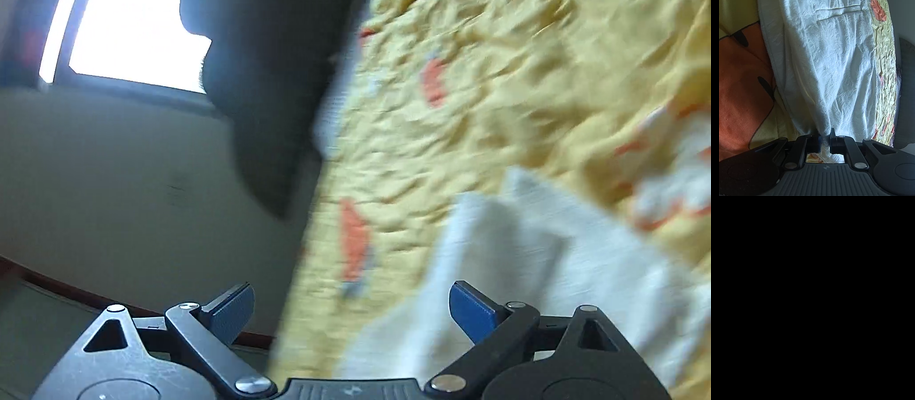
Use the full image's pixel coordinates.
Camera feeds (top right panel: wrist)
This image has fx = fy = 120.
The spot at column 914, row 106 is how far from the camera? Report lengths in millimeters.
approximately 1223 millimeters
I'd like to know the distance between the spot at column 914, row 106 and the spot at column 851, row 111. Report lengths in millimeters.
approximately 1635 millimeters
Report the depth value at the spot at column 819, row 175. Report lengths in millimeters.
approximately 51 millimeters
